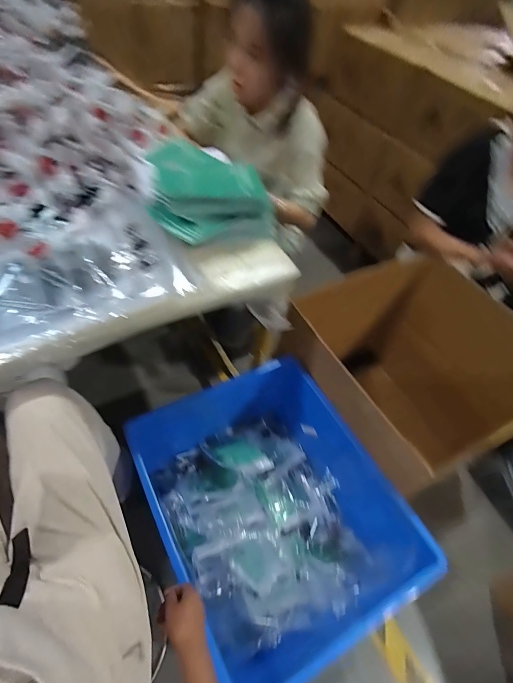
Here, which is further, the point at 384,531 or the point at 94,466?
the point at 384,531

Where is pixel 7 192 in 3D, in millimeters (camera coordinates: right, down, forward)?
(-427, -249, 571)

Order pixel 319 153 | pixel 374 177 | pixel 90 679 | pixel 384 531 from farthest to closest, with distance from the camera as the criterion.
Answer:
1. pixel 374 177
2. pixel 319 153
3. pixel 384 531
4. pixel 90 679

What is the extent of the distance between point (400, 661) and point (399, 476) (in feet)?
1.483

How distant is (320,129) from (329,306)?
0.499 m

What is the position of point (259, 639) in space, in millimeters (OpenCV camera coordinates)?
(7, 643, 636)

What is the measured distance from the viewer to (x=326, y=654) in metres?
0.520

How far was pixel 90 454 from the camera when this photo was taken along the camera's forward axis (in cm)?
52.4

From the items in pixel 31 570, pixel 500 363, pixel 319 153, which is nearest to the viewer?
pixel 31 570

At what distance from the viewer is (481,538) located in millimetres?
1129

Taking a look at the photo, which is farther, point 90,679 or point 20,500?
point 20,500

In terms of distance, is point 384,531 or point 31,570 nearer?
point 31,570

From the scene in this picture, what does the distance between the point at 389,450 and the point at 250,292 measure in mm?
624

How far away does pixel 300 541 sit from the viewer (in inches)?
33.73

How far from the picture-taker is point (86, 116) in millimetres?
639

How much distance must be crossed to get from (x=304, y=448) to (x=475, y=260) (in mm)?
795

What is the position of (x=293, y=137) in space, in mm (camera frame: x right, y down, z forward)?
(103, -579, 1045)

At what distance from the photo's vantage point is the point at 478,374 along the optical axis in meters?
0.990

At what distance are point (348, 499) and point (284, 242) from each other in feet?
2.919

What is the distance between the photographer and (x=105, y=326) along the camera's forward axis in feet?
1.632

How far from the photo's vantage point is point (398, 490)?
2.888ft

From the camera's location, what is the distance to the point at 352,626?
552 mm

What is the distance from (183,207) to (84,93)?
0.369m
